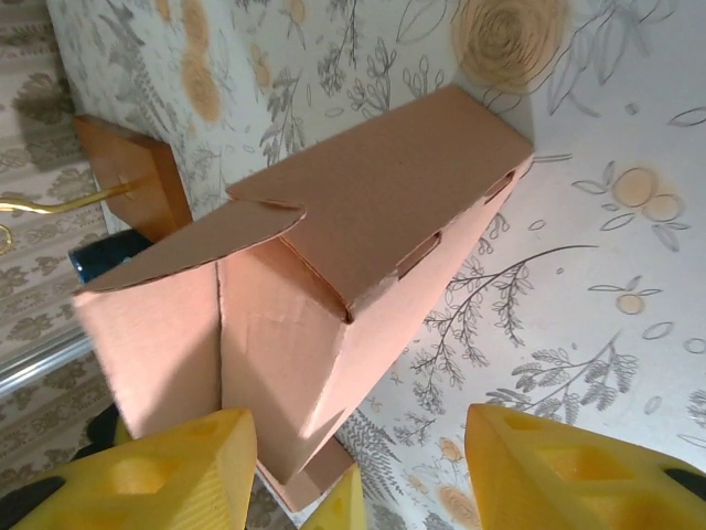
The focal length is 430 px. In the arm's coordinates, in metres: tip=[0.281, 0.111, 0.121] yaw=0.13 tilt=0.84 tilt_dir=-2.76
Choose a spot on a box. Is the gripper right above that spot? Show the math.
Box: at (398, 210)
Where the gripper would land: (578, 240)
Offset right in the image ≈ -0.024 m
Offset up in the image ≈ 0.030 m
Image right, in the arm's axes = (cos(yaw), sin(yaw)) = (cos(0.13), sin(0.13)) = (0.992, 0.130)
Image up, in the arm's axes = (-sin(yaw), cos(yaw)) = (-0.130, 0.992)
Move = offset right × image right + offset up × image up = -0.024 × (0.992, 0.130) + 0.030 × (-0.130, 0.992) = (-0.028, 0.027) m
Goal = tip + move = (0.281, 0.111) + (-0.028, 0.027) = (0.253, 0.138) m
Distance to move = √((-0.028)² + 0.027²) = 0.039 m
Lined up (within 0.02 m)? 0.039 ≥ 0.02, so no
